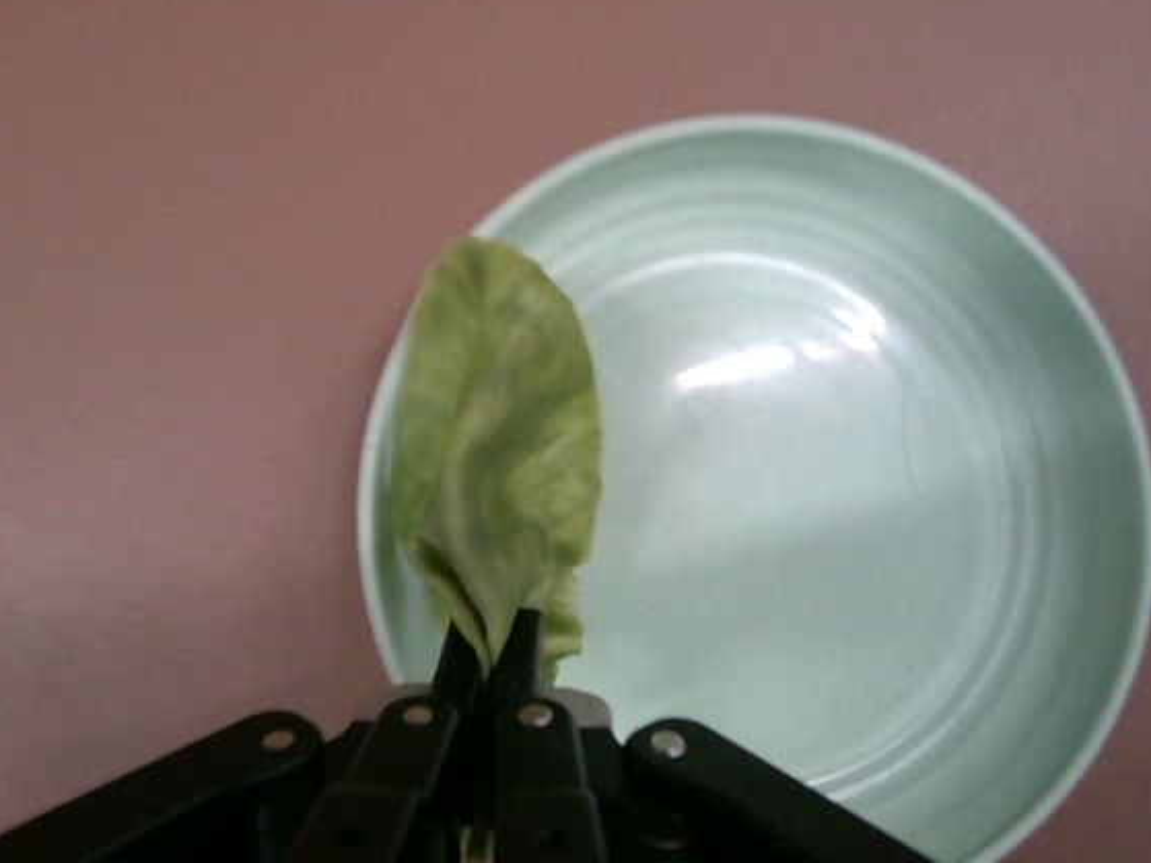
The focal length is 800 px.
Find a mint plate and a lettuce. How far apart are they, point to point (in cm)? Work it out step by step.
Mint plate: at (869, 493), depth ≈ 20.3 cm
Lettuce: at (499, 450), depth ≈ 17.8 cm
Difference across the image ≈ 9.4 cm
Depth difference = 20.3 - 17.8 = 2.5 cm
Distance = sqrt(difference across the image^2 + depth difference^2) = sqrt(9.4^2 + 2.5^2) = 9.7 cm
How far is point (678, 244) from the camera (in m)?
0.207
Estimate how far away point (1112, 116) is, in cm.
22.4
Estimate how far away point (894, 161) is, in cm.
19.8
